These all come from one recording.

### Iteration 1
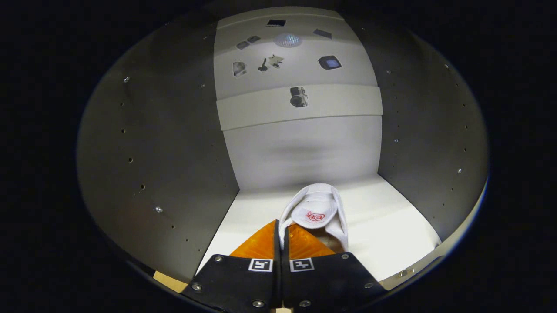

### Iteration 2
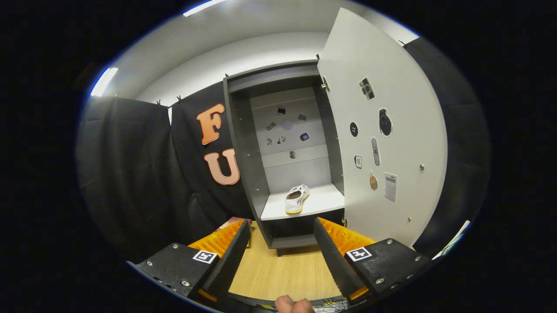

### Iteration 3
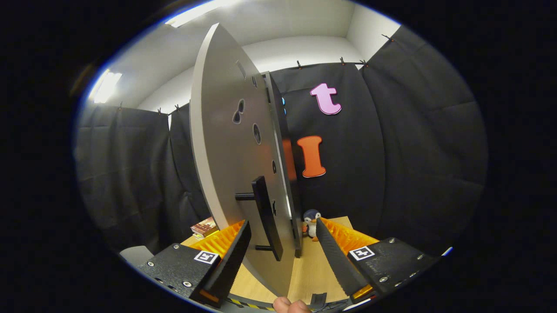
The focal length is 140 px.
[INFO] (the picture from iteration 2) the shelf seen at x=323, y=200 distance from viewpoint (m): 0.55
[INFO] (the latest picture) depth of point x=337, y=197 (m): 0.87
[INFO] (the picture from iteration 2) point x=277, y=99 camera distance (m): 0.69
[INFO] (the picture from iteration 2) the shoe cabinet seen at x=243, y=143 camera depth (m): 0.51
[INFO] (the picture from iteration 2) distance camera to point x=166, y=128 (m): 0.92
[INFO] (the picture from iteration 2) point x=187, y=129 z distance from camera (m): 0.97
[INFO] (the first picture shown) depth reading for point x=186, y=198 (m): 0.15
